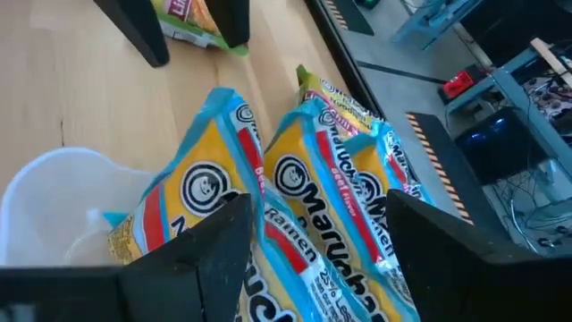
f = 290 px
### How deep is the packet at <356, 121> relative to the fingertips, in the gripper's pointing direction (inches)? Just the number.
8.2

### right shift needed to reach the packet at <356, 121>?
Yes.

